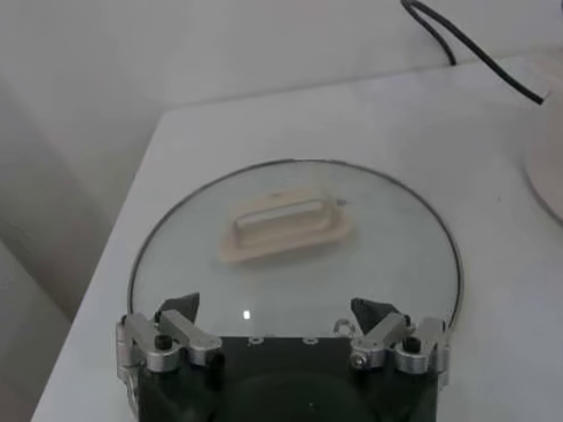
How far into the scene is pixel (522, 376), counting from the camera?
=> 24.6 cm.
How far do you reckon pixel (119, 166) is from pixel (522, 376)?
=> 62.6 cm.
quick check: pixel (36, 403) or pixel (366, 389) closer to cam?
=> Pixel (366, 389).
Now determine: pixel (328, 43) or pixel (119, 166), which is farther from the camera?
=> Pixel (119, 166).
I want to know how far pixel (100, 146) is from the camera.
=> 62.3 cm.
Please tell me the depth of pixel (106, 267) as seen from the camera.
=> 36.0 cm.
Using depth, how far is pixel (36, 403) from pixel (366, 389)?
=> 71.3 cm.
